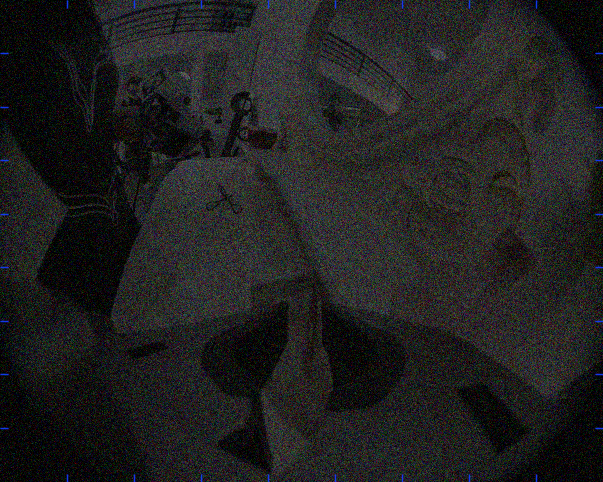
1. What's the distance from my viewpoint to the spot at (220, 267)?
About 198 mm.
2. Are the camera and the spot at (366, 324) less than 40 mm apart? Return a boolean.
False
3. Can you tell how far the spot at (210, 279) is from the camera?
About 181 mm.
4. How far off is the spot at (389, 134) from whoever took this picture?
About 146 mm.
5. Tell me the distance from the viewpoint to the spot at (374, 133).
About 163 mm.
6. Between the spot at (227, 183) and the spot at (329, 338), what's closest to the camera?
The spot at (329, 338).
